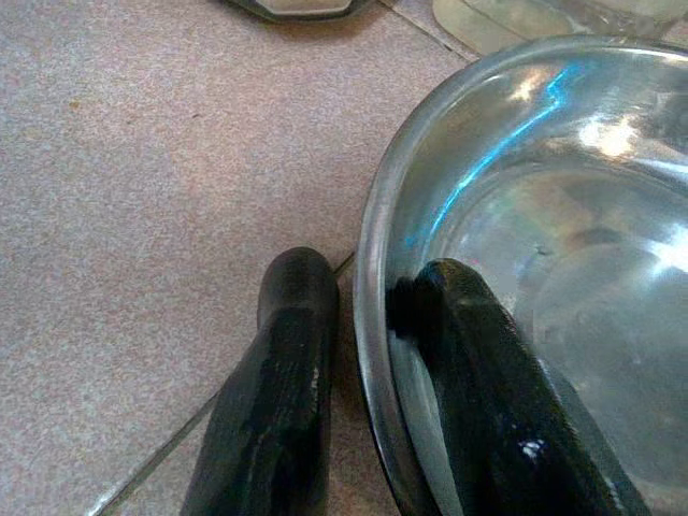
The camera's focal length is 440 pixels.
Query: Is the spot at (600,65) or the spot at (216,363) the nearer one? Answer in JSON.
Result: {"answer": "spot at (216,363)"}
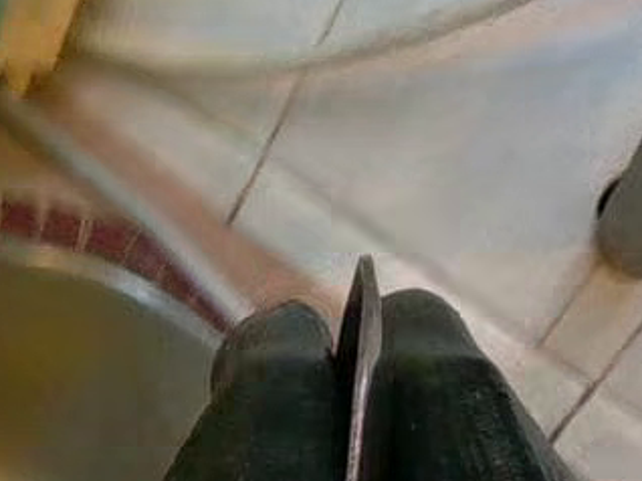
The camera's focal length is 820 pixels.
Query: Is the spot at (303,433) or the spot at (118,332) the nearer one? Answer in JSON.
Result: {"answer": "spot at (303,433)"}
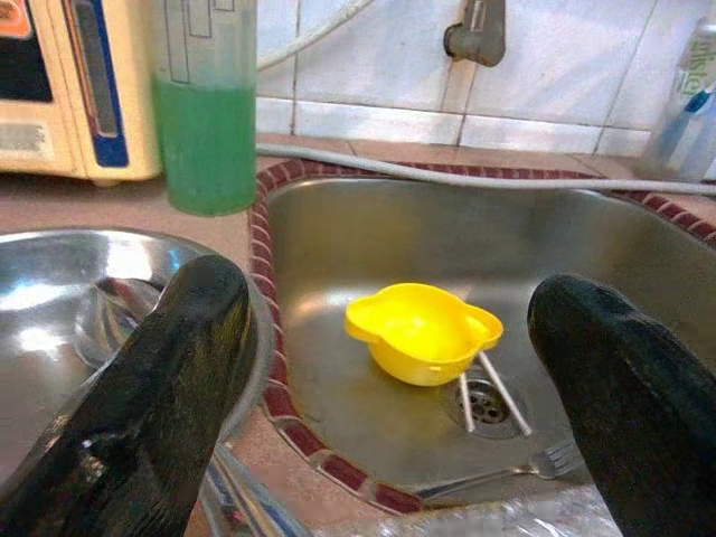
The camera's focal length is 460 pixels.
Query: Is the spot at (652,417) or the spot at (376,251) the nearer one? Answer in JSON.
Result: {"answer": "spot at (652,417)"}
